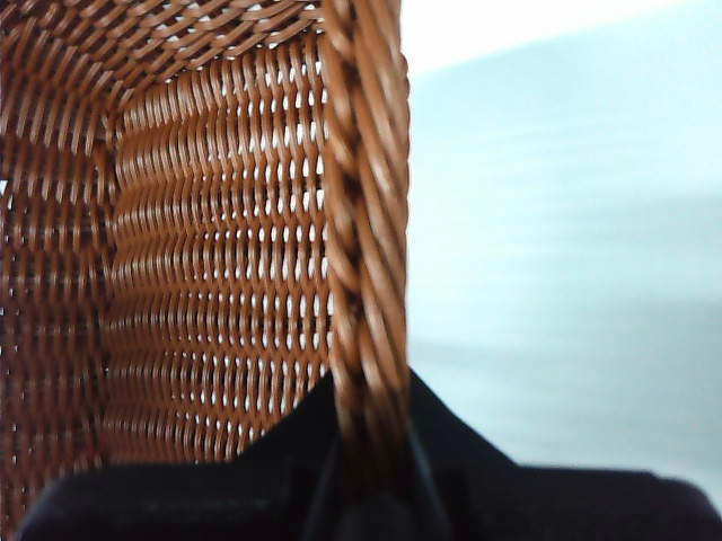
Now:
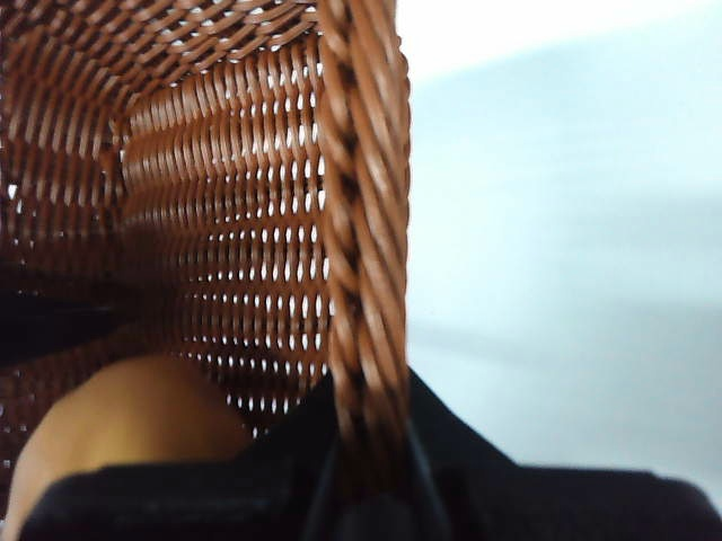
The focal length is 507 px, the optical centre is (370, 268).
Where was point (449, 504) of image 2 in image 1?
on the gripper
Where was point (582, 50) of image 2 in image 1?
[523, 79]
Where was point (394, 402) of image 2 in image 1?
on the gripper
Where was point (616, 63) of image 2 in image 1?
[554, 91]
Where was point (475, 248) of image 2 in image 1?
[431, 270]
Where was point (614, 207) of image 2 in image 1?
[556, 228]
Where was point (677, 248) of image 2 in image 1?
[614, 264]
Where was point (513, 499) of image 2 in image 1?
on the gripper
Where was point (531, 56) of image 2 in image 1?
[478, 86]
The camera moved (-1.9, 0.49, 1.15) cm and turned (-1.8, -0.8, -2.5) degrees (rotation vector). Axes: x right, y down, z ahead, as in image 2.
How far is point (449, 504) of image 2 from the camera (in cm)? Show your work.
In image 1: it moves with the camera, so can't triangulate
Depth ≈ 6.3 cm
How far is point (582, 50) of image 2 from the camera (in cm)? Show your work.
In image 1: (523, 79)
Lens distortion: small
With the camera's turn undone = (523, 79) rotated by (1.8, 0.8, 2.5) degrees = (541, 67)
Disparity in x = 541 - 582 = -41 px
Pixels from centre = 541 - 370 = 171 px
Depth = (focal length * move right - pixels from centre * move ahead) / disparity = (507 * (-1.9) - 171 * 1.15) / (-41) = (-963.3 - 196.65) / (-41) = -1159.95 / (-41) = 28.3 cm
